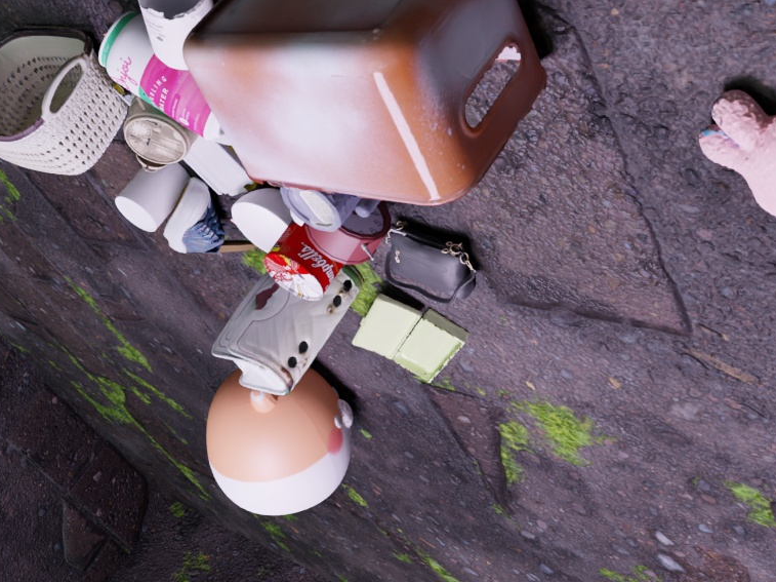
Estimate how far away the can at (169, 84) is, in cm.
108.5
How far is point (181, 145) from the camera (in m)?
1.21
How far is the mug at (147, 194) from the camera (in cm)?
139.5
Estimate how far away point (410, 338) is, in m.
1.32
